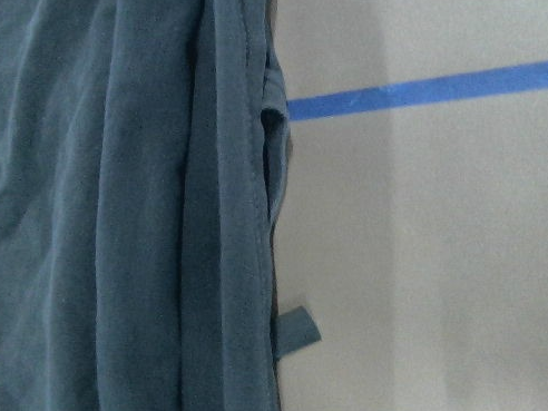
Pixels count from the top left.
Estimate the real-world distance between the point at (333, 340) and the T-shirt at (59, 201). 0.154 m.
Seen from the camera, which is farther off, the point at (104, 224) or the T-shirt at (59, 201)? The T-shirt at (59, 201).
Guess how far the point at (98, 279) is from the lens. 0.225 m.
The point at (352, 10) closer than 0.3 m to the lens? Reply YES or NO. YES.
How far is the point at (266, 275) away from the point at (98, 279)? 0.074 m.
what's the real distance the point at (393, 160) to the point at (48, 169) 0.192 m.
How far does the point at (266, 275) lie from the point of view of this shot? 0.215 m.
